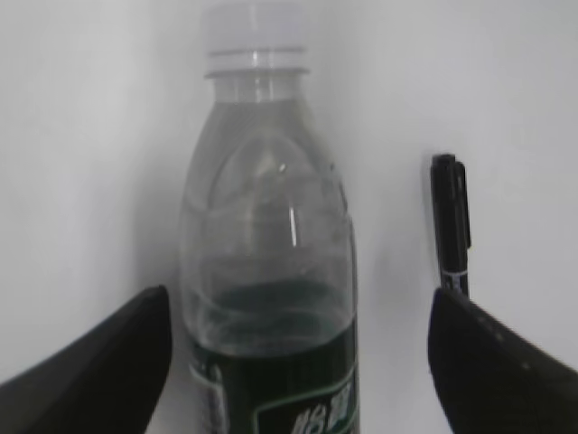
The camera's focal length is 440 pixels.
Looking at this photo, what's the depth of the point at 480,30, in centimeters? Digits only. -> 17.4
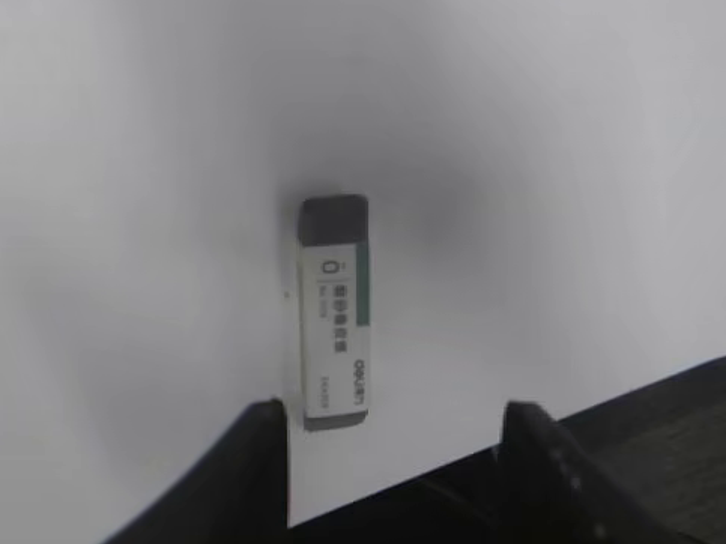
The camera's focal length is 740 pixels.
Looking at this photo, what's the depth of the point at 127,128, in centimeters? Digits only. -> 15.4
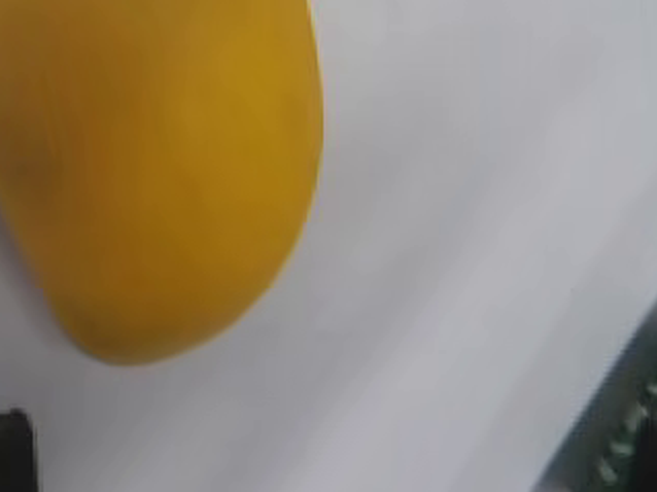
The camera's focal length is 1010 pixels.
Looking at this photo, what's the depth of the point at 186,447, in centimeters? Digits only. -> 22.4
